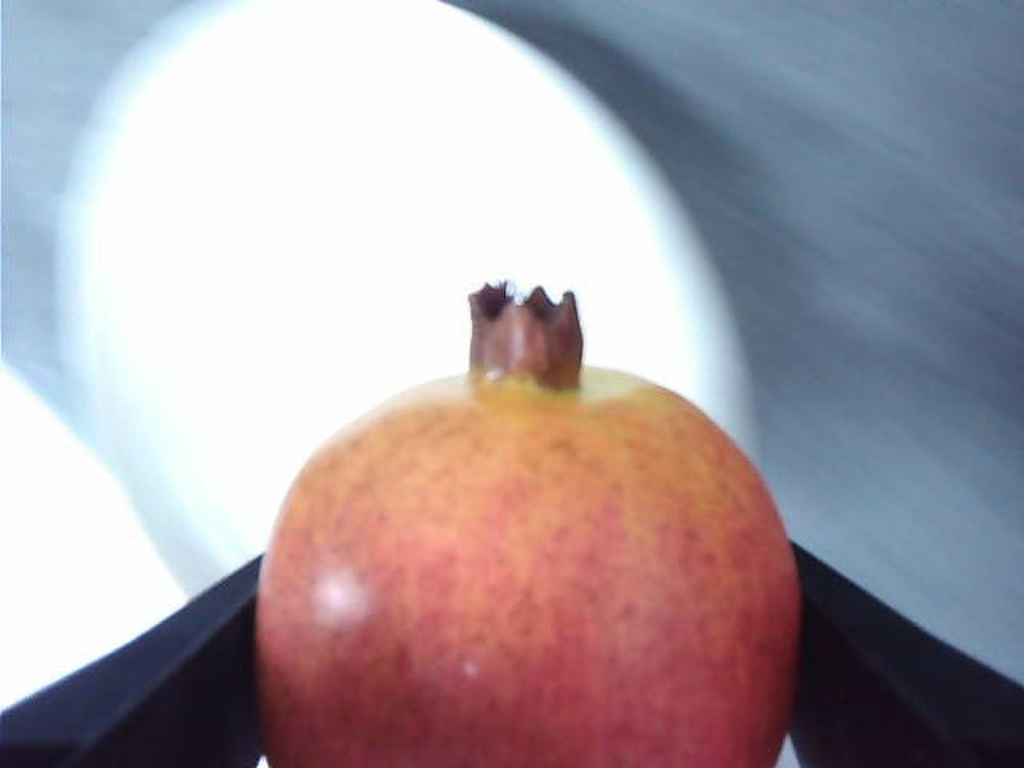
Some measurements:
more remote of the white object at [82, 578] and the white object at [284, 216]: The white object at [82, 578].
